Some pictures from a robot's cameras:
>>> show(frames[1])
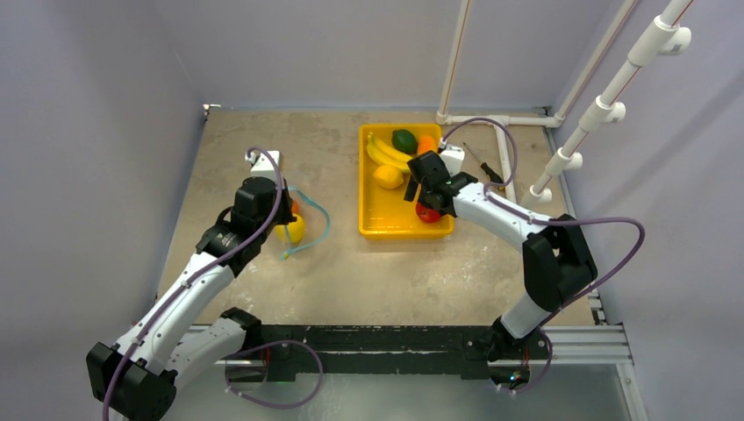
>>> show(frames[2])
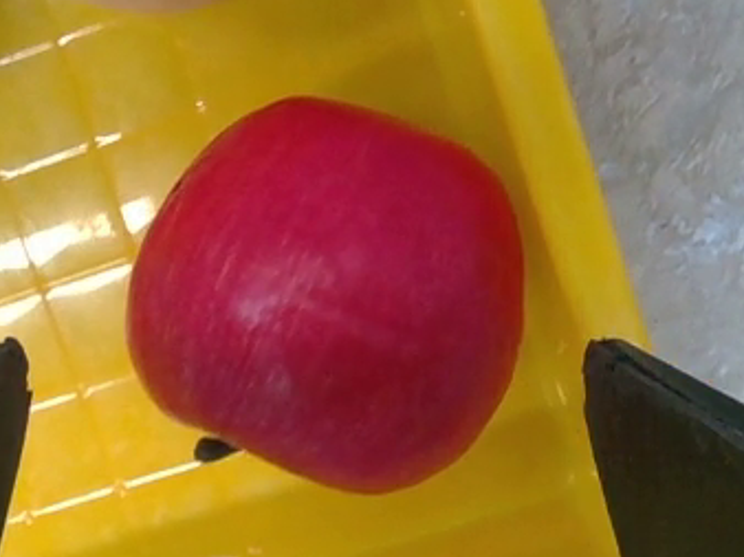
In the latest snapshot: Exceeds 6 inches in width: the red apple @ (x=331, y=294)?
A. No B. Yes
A

